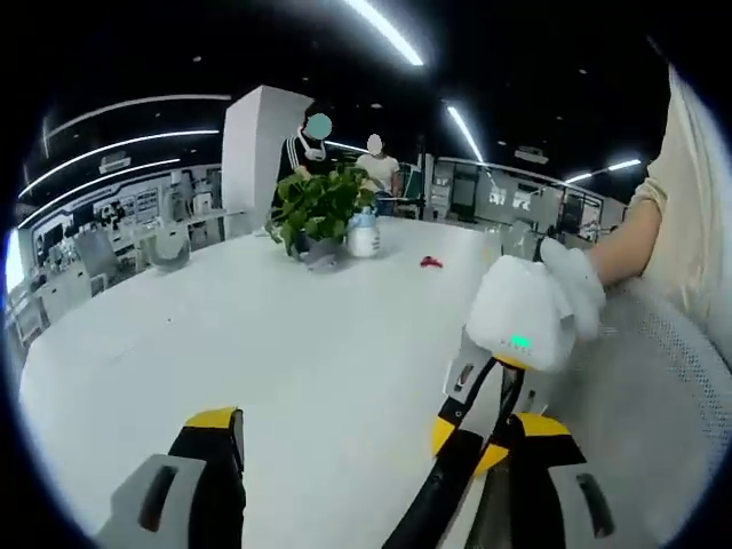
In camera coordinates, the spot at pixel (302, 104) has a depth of 256.8 cm.
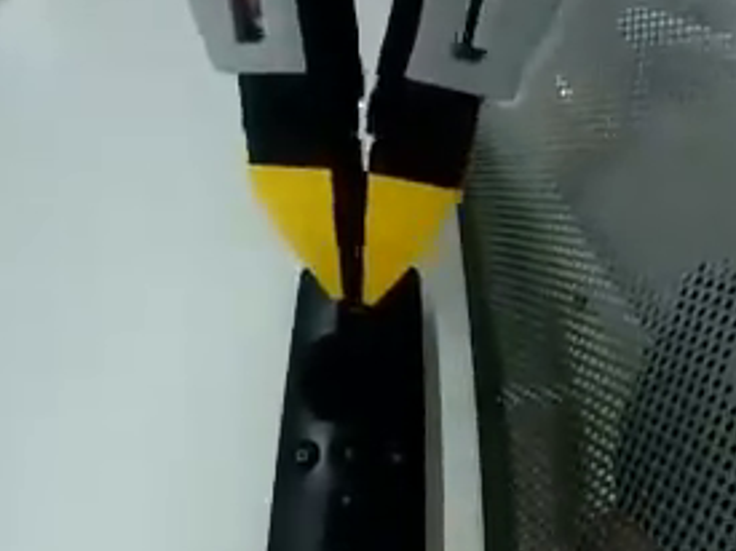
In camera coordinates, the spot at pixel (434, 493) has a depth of 14.2 cm.
